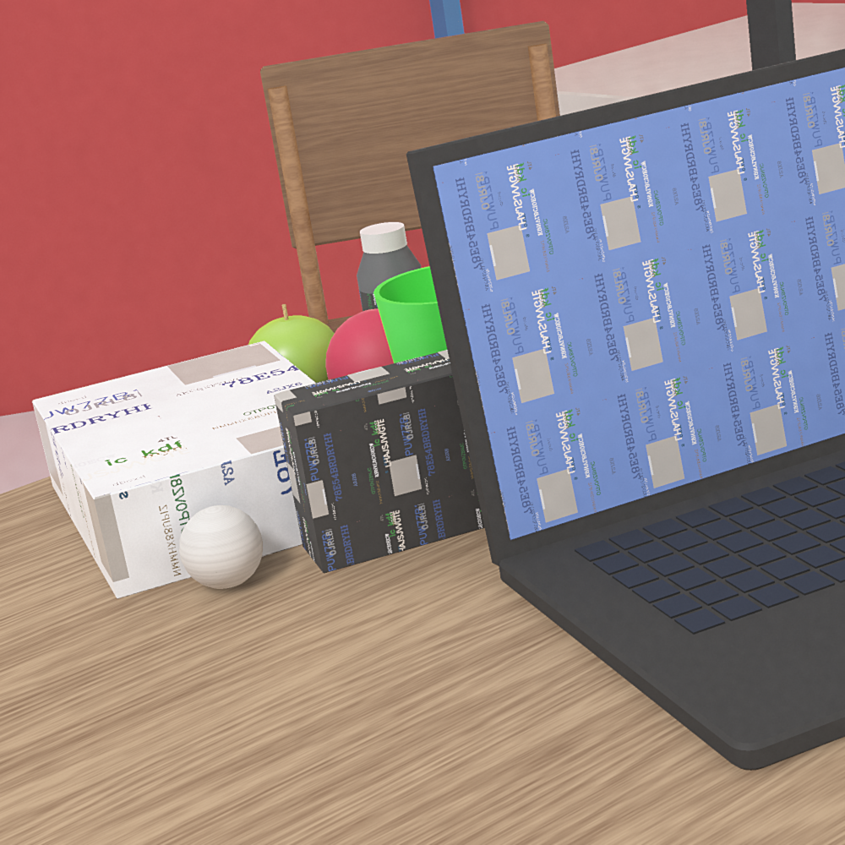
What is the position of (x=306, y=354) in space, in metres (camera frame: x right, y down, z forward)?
(-0.074, -0.043, 1.127)

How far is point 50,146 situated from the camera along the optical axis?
12.552ft

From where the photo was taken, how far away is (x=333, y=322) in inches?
105.26

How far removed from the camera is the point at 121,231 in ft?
12.783

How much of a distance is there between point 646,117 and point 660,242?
0.062 meters

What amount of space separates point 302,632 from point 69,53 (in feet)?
10.231

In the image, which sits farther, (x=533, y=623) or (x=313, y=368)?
(x=313, y=368)

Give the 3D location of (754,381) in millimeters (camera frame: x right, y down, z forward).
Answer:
(169, -21, 906)

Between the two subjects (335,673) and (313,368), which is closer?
(335,673)

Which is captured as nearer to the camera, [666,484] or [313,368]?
[666,484]

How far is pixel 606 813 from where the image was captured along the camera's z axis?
0.669 m

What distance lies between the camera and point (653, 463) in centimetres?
89.1

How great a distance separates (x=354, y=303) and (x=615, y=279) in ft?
10.256

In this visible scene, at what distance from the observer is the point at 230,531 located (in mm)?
893

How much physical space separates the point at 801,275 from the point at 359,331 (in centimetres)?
29.8

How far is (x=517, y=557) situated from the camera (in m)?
0.867

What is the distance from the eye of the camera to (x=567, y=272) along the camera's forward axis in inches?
33.89

